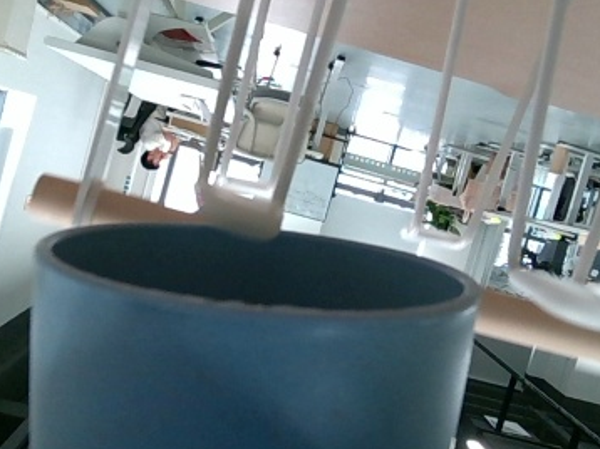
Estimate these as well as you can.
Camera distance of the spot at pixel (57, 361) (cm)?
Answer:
roughly 9.5 centimeters
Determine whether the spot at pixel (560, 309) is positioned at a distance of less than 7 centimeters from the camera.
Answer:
no
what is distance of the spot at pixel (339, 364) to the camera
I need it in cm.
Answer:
roughly 8.7 centimeters
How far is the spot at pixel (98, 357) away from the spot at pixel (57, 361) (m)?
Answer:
roughly 0.010 meters
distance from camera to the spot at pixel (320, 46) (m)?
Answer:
roughly 0.163 meters
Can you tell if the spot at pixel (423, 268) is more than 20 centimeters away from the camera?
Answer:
no
